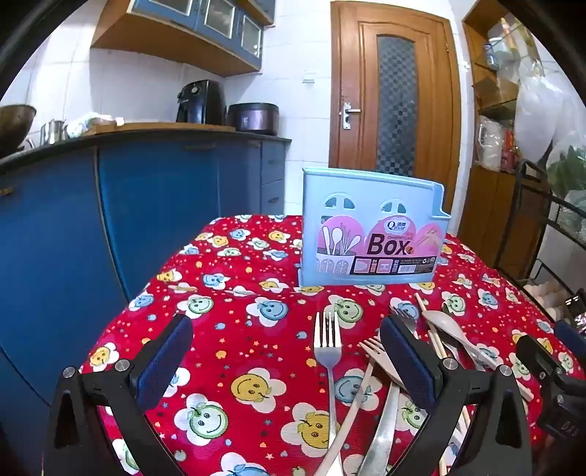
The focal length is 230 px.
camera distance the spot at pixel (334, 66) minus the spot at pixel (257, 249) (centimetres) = 68.2
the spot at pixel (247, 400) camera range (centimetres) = 12.9
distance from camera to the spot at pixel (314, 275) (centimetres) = 26.1
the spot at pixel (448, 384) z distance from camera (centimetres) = 5.1
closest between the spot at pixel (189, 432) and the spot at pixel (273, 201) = spot at pixel (189, 432)
